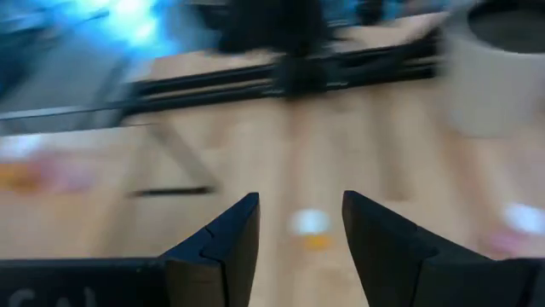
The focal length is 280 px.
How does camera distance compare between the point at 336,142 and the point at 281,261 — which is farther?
the point at 336,142

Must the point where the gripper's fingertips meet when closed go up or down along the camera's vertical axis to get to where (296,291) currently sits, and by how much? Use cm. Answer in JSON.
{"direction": "down", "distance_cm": 12.9}

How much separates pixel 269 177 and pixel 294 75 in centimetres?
18.3

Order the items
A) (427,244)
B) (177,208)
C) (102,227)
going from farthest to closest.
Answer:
(177,208) > (102,227) > (427,244)

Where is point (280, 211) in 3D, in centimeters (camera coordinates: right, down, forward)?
(0.7, 7.3, 36.2)

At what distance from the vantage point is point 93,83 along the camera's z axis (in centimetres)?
234.2

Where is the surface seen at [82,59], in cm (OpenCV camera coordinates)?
(-189.7, -94.9, 267.8)

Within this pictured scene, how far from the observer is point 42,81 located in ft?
8.508

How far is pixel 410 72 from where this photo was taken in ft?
1.445

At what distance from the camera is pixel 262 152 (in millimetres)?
428

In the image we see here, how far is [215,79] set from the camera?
1.777 ft

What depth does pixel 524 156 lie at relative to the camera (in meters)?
0.334

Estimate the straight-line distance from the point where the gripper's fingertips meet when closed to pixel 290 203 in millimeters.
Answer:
261

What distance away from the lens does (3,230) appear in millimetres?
249

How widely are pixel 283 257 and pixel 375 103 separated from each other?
0.275m

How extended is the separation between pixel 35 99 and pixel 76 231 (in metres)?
2.980

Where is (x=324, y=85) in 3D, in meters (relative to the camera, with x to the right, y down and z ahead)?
(0.082, -0.118, 0.462)

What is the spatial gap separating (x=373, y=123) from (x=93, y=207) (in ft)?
1.204

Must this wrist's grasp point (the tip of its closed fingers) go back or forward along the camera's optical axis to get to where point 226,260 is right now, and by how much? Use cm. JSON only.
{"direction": "back", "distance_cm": 4.9}

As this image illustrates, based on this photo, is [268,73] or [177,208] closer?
[177,208]

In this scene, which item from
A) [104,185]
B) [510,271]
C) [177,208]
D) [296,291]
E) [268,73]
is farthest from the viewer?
[268,73]

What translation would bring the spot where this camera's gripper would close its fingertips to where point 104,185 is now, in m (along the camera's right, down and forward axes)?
(-0.170, 0.008, 0.146)

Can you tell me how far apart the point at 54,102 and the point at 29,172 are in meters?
2.636

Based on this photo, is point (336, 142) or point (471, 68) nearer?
point (471, 68)

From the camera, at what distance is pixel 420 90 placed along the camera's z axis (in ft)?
1.418

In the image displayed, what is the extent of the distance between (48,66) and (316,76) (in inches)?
133.25

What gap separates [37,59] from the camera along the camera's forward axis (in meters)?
2.885
